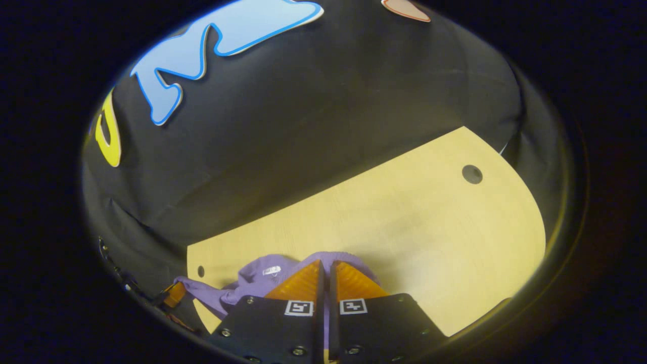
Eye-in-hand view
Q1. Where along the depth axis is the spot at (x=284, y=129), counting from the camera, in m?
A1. About 0.271 m.

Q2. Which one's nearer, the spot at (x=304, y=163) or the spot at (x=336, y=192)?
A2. The spot at (x=304, y=163).

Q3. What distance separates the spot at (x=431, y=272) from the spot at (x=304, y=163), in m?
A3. About 0.366 m.

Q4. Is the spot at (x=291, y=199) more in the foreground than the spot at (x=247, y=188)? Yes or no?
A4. No.

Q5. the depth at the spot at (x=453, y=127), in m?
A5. About 0.355 m.

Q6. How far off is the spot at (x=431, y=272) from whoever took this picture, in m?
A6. About 0.207 m.

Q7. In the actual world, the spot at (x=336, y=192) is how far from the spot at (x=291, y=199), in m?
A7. About 0.133 m.

